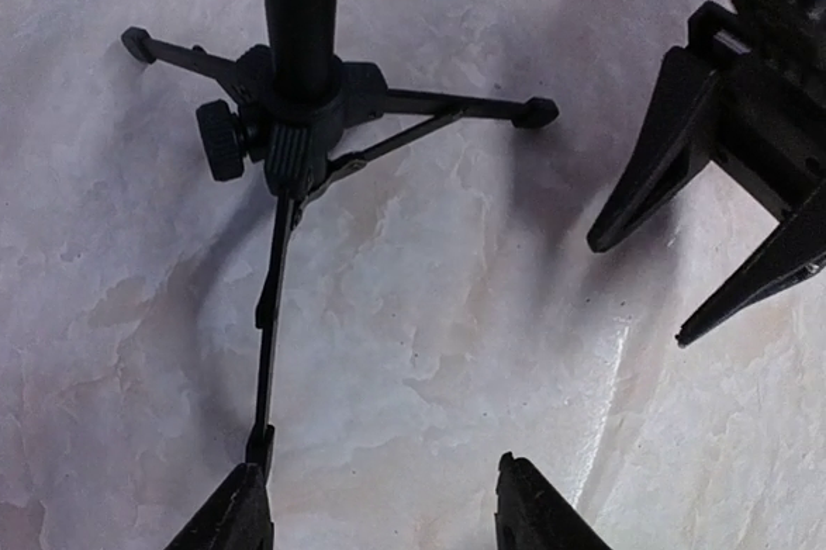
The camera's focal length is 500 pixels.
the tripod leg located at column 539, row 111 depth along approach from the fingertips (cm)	14.3
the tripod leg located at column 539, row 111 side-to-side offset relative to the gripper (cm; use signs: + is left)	-6.9
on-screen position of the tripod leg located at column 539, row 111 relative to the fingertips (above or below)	above
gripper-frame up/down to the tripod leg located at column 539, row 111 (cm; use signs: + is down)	-4.7
